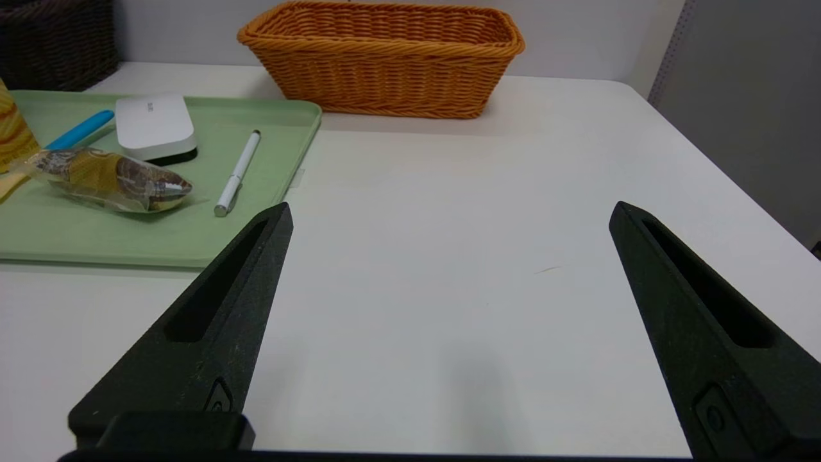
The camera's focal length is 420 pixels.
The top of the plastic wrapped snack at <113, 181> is 0.04 meters above the work surface.
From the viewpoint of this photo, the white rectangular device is 0.37 meters away.
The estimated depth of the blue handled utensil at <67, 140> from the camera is 0.37 meters.
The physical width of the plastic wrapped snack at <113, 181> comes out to 0.04 meters.
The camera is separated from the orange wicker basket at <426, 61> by 0.41 meters.
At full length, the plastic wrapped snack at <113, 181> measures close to 0.12 meters.
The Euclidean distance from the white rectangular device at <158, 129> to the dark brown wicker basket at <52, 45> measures 0.22 meters.
